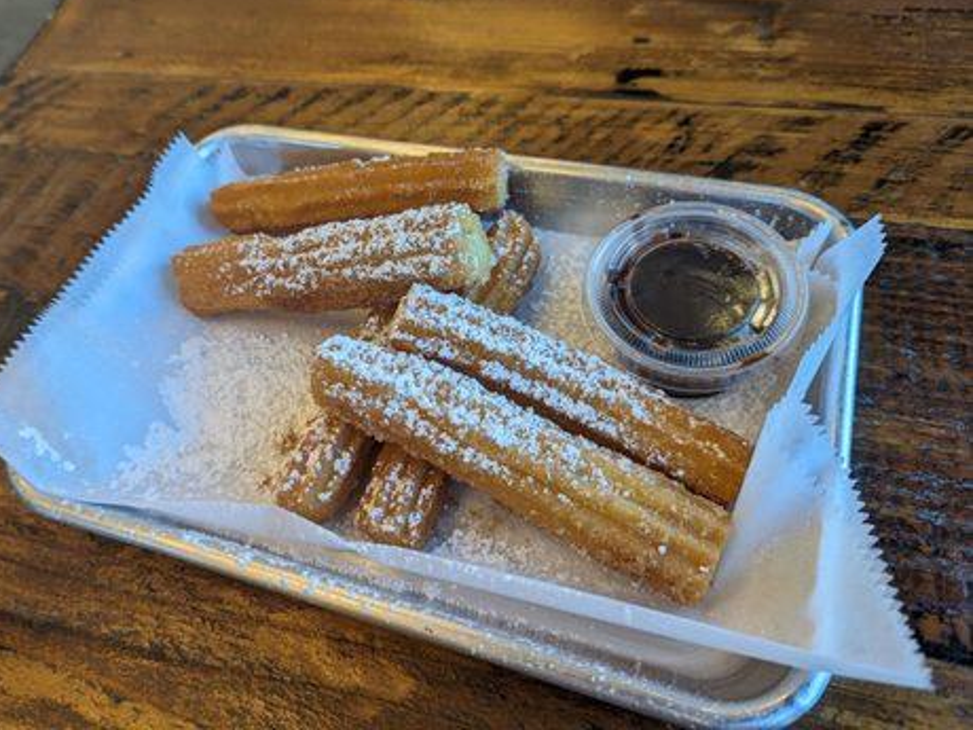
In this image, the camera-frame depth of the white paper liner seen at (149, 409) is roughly 409 mm.
